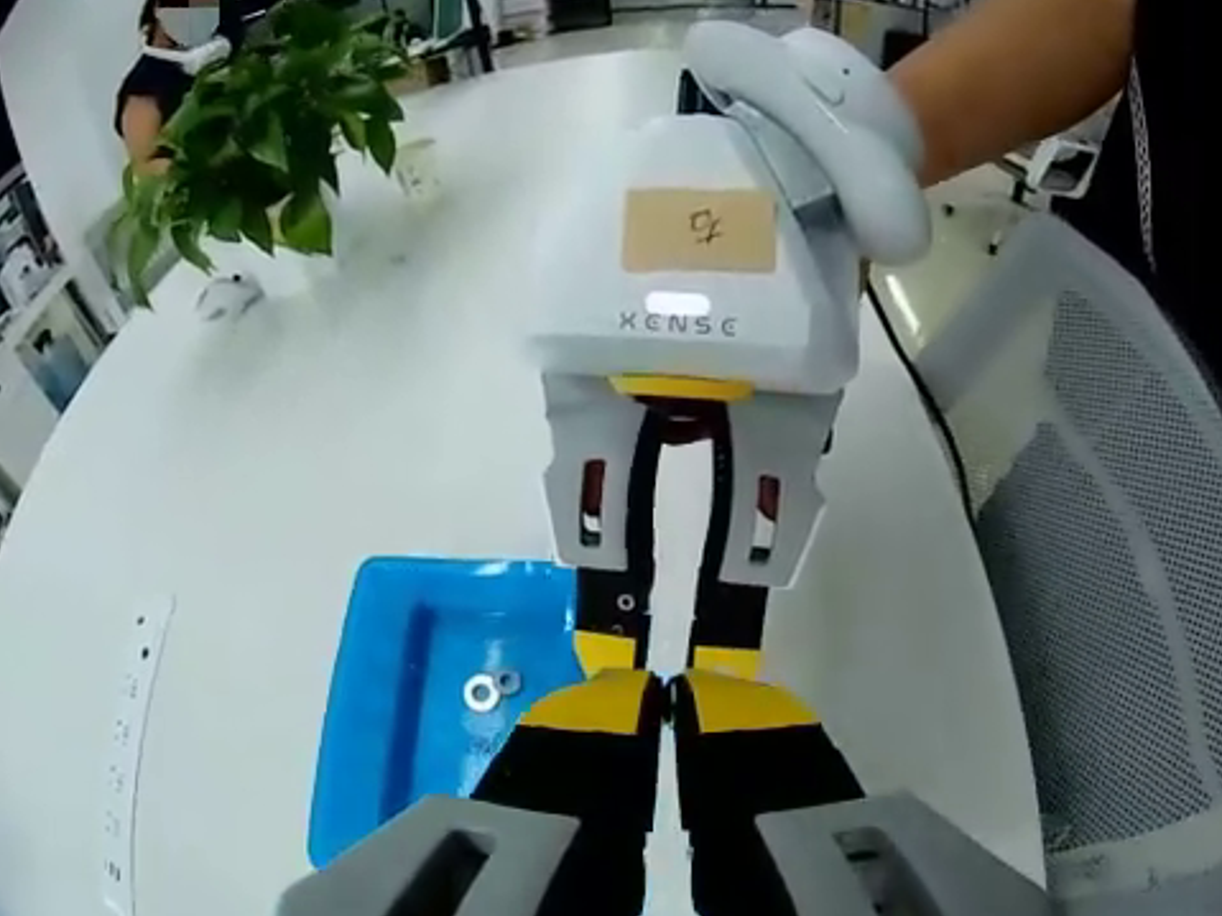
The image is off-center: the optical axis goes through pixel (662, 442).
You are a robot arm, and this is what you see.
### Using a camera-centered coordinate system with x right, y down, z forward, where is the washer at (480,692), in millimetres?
[-94, 135, 242]

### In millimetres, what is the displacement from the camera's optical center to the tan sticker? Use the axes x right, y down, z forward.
[3, -34, 88]

